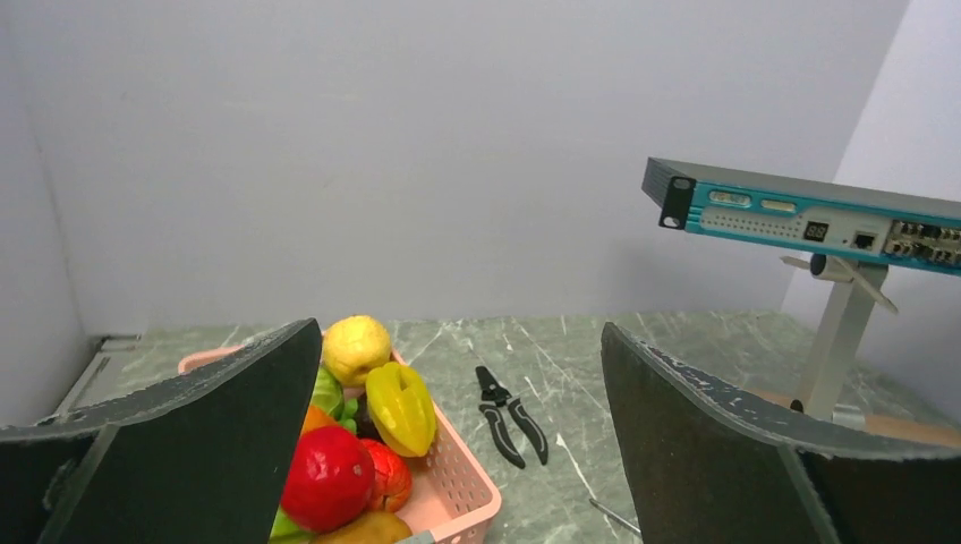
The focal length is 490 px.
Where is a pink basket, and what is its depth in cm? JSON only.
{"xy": [455, 501], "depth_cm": 44.3}
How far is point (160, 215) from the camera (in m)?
0.62
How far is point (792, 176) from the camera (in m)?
0.85
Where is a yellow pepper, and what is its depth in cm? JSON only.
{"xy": [398, 397], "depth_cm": 44.9}
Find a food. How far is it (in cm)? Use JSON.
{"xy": [355, 351], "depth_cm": 49.6}
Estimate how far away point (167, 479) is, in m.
0.08
